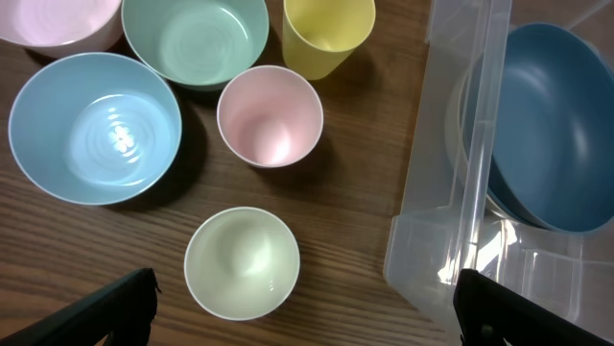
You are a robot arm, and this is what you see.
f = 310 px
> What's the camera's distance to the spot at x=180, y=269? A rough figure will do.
Around 28 centimeters
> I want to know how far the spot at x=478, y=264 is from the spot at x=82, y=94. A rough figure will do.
Around 42 centimeters
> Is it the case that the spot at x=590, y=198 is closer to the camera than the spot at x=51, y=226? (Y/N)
N
